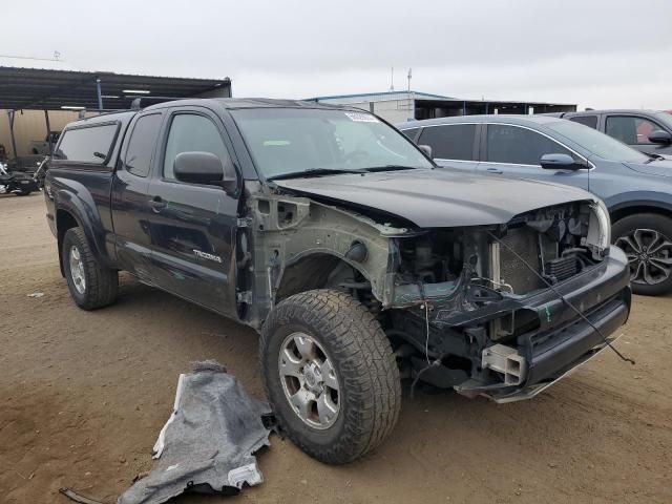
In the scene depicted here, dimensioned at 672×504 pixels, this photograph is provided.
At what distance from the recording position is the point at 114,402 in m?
3.68

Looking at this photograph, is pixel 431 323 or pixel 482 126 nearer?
pixel 431 323

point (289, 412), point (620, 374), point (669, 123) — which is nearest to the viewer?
point (289, 412)

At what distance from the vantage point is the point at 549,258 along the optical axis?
321cm

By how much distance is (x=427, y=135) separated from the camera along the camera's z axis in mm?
7184

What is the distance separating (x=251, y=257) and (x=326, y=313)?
79 cm

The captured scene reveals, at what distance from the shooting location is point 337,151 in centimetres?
402

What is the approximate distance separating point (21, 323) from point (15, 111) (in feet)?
92.7

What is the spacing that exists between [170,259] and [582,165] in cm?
425

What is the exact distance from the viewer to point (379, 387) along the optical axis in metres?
2.67

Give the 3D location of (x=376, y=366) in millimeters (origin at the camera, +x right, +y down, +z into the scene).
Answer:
(193, 548, 2676)

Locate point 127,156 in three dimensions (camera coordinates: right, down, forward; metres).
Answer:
(-1.72, -0.79, 4.64)

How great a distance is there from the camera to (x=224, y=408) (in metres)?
3.13

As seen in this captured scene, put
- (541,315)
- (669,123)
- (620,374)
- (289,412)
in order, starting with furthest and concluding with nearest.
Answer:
(669,123), (620,374), (289,412), (541,315)

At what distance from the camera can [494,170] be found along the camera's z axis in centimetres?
646

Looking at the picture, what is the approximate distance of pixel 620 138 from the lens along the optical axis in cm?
807

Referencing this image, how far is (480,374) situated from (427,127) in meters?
5.08

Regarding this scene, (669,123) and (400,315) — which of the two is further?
(669,123)

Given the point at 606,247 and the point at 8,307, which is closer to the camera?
the point at 606,247

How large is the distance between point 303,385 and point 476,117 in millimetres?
4864

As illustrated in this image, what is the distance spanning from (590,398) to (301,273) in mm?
2019

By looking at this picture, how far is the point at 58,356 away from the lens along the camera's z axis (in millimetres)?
4480

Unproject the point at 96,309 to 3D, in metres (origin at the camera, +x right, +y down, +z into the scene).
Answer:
(-2.39, 0.57, 5.59)
